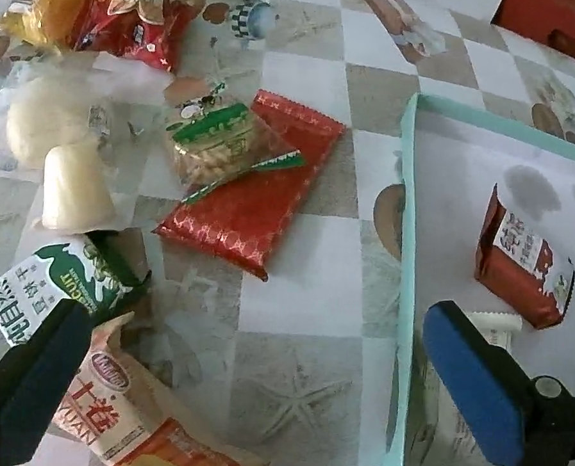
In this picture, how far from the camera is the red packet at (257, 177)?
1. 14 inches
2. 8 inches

2

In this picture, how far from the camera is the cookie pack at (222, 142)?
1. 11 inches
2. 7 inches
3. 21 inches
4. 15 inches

2

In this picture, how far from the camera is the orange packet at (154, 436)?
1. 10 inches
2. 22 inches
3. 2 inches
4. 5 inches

4

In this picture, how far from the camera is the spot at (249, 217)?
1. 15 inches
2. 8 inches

2

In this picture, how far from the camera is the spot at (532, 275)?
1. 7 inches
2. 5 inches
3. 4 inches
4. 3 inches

1

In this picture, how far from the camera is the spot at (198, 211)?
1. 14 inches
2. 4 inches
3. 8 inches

3

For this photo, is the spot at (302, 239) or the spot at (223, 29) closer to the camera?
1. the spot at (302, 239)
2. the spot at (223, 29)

1

